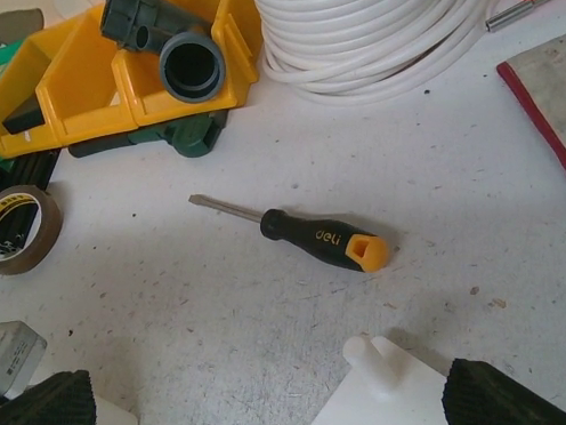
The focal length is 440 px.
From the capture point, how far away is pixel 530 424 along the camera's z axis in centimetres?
6.8

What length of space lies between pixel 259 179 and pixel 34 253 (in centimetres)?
25.5

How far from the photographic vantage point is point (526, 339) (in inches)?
9.29

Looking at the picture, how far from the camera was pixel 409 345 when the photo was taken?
10.15 inches

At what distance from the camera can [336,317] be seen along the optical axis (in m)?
0.28

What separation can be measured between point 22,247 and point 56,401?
472 mm

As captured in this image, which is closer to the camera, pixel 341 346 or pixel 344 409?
pixel 344 409

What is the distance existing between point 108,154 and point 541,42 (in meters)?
0.43

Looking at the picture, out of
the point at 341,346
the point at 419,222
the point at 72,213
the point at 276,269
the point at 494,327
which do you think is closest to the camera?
the point at 494,327

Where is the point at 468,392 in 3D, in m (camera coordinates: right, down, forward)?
(0.036, 0.035, 0.087)

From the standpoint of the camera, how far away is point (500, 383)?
80mm

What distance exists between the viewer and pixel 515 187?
11.22 inches

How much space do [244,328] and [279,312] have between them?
0.03 metres

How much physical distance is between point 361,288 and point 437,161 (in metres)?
0.11

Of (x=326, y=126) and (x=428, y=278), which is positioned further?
(x=326, y=126)

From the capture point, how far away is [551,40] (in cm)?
32.4

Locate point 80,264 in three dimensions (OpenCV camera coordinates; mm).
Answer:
(-199, 51, 421)

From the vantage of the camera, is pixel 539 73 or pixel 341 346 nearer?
pixel 341 346

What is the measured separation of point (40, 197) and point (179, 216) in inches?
7.18

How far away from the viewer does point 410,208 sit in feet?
1.01

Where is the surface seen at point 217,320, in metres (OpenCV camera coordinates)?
(-0.048, 0.079, 0.320)

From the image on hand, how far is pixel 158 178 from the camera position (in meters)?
0.44

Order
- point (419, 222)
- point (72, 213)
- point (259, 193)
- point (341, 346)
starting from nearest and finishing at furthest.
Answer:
point (341, 346) < point (419, 222) < point (259, 193) < point (72, 213)
